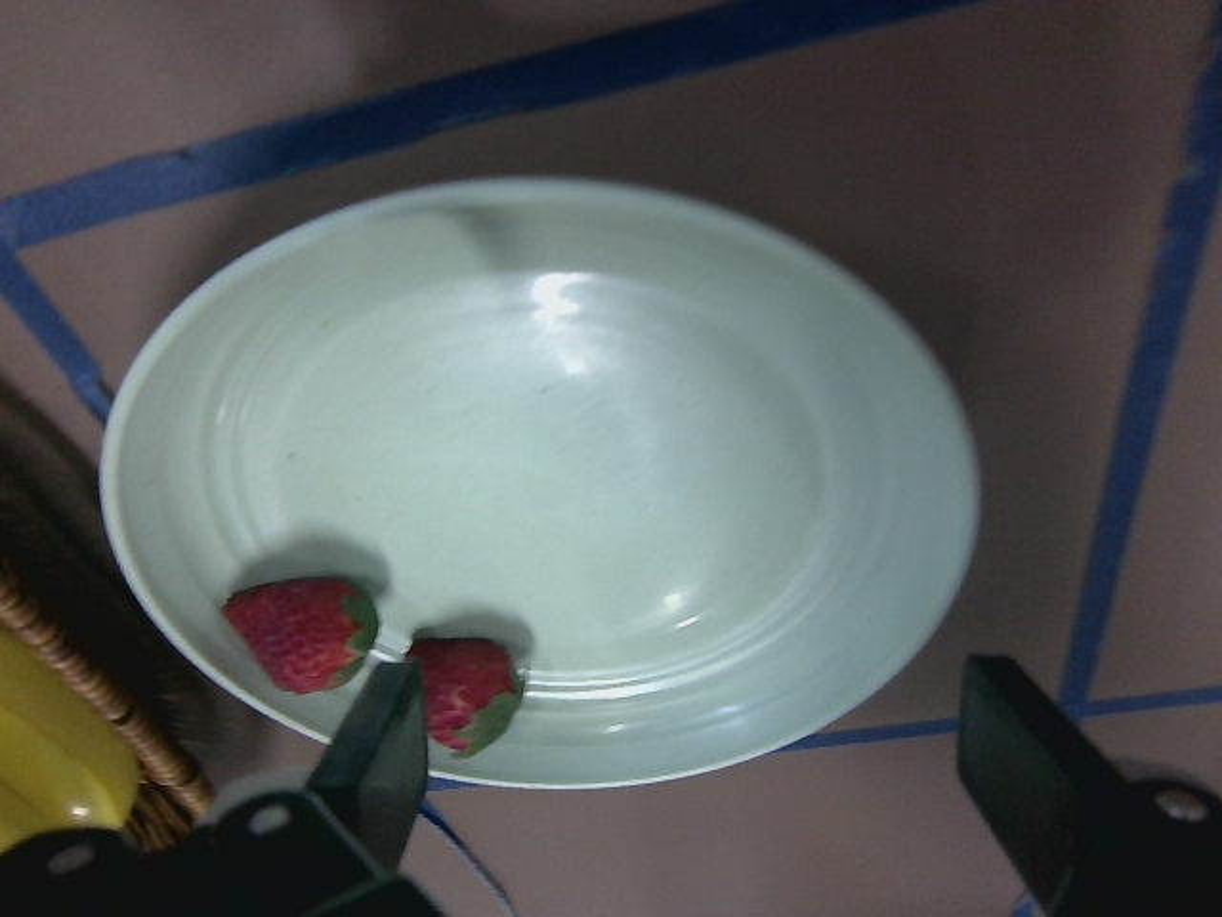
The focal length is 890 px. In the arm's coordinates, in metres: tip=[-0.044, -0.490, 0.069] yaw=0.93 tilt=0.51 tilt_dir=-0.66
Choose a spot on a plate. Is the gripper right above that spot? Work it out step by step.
Plate: at (604, 430)
Going straight down, the gripper lands at: (680, 442)
Error right in the picture ≈ -0.017 m
Error up in the picture ≈ 0.005 m
Picture right, in the arm's axes = (cos(yaw), sin(yaw)) = (cos(0.93), sin(0.93)) = (0.598, 0.802)
Picture up, in the arm's axes = (-sin(yaw), cos(yaw)) = (-0.802, 0.598)
Move = error right * picture right + error up * picture up = -0.017 * (0.598, 0.802) + 0.005 * (-0.802, 0.598) = (-0.014, -0.011) m
New position = tip + move = (-0.044, -0.490) + (-0.014, -0.011) = (-0.058, -0.501) m
Distance to move = sqrt((-0.014)^2 + (-0.011)^2) = 0.018 m
Lined up (within 0.02 m)? 0.018 < 0.02, so yes
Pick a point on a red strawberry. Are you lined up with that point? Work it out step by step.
Red strawberry: at (308, 629)
Going straight down, the gripper lands at: (680, 442)
Error right in the picture ≈ -0.094 m
Error up in the picture ≈ -0.045 m
Picture right, in the arm's axes = (cos(yaw), sin(yaw)) = (cos(0.93), sin(0.93)) = (0.598, 0.802)
Picture up, in the arm's axes = (-sin(yaw), cos(yaw)) = (-0.802, 0.598)
Move = error right * picture right + error up * picture up = -0.094 * (0.598, 0.802) + (-0.045) * (-0.802, 0.598) = (-0.020, -0.102) m
New position = tip + move = (-0.044, -0.490) + (-0.020, -0.102) = (-0.064, -0.592) m
Distance to move = sqrt((-0.020)^2 + (-0.102)^2) = 0.104 m
Lined up (within 0.02 m)? 0.104 >= 0.02, so no
